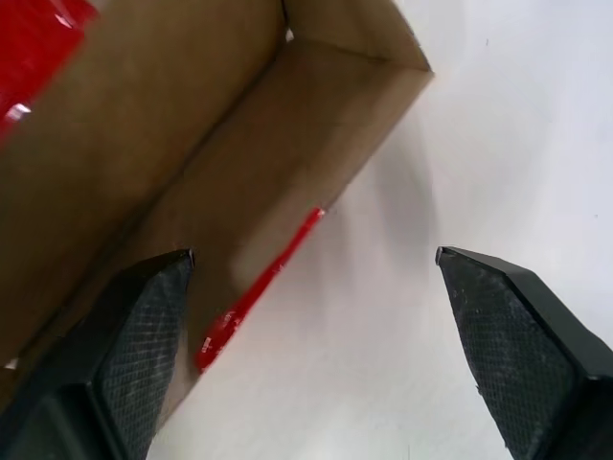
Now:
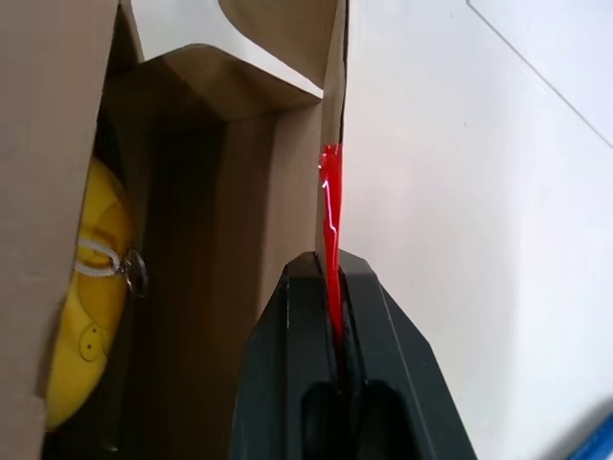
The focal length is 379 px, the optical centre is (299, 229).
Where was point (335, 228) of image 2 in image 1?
moved
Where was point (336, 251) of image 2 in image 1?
moved
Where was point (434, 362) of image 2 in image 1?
on the gripper
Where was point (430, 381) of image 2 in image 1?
on the gripper
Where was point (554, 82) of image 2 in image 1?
out of view
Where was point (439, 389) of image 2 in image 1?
on the gripper
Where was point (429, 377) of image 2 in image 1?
on the gripper
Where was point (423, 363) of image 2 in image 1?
on the gripper
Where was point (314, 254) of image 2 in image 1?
on the gripper
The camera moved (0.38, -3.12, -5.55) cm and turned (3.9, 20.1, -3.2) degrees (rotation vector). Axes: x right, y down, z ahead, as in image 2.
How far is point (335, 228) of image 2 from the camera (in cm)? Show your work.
Match in image 1: it moved, so can't triangulate
Depth by eye ≈ 7.2 cm
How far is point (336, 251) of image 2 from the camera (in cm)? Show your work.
Match in image 1: it moved, so can't triangulate
Depth by eye ≈ 7.0 cm
